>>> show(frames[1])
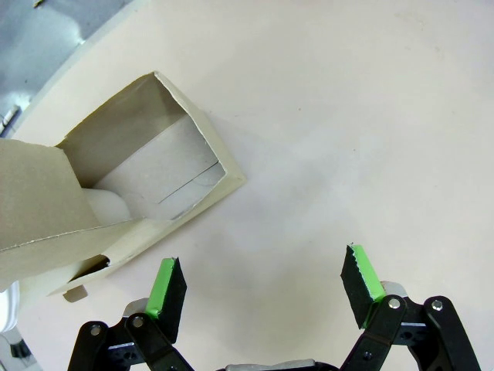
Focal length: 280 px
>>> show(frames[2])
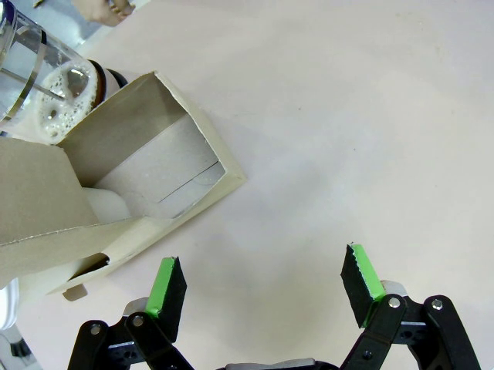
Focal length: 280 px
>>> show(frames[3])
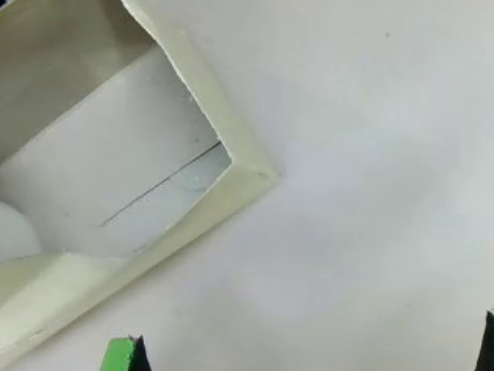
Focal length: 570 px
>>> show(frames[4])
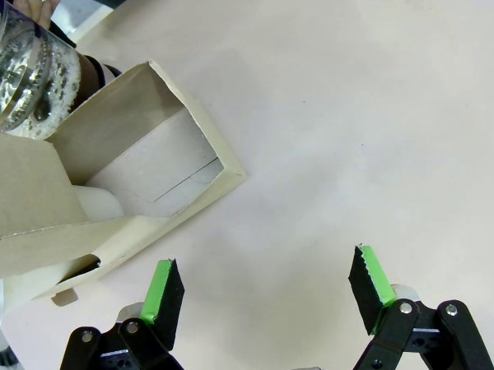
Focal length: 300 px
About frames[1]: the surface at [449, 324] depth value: 6.9 cm.
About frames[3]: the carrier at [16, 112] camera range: 24.0 cm.
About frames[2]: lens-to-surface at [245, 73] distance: 25.2 cm.
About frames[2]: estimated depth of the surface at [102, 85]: 20.1 cm.
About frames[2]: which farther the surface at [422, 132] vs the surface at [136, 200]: The surface at [136, 200].
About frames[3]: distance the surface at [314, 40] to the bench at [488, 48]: 7.7 cm.
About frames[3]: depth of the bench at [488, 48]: 23.0 cm.
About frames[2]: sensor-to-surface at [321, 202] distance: 23.5 cm.
